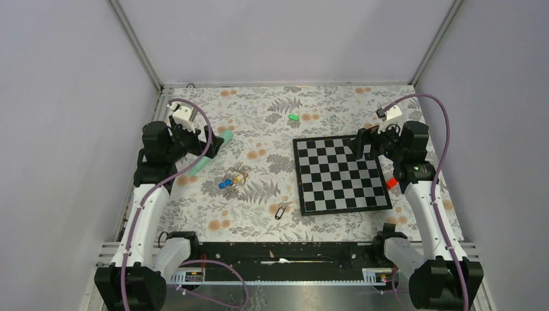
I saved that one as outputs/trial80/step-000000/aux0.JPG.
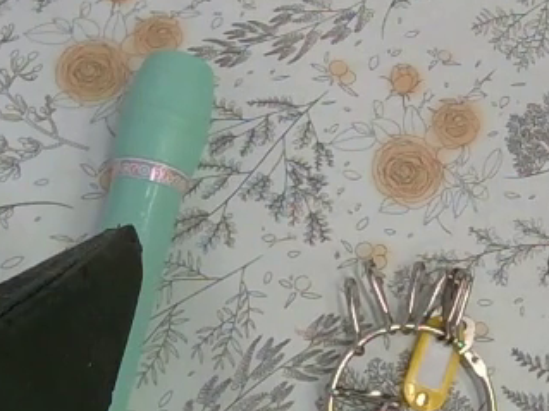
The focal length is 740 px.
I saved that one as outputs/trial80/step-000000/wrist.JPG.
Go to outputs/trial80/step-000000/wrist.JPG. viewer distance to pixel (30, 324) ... 107 millimeters
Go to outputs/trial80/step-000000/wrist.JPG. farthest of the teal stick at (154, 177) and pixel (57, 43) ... Pixel (57, 43)
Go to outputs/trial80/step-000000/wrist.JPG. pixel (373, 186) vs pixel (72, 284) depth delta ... 277 millimeters
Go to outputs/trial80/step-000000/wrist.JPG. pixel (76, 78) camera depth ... 414 millimeters
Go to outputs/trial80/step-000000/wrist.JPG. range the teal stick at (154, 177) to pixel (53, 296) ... 247 millimeters
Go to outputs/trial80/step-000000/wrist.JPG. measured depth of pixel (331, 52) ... 422 millimeters
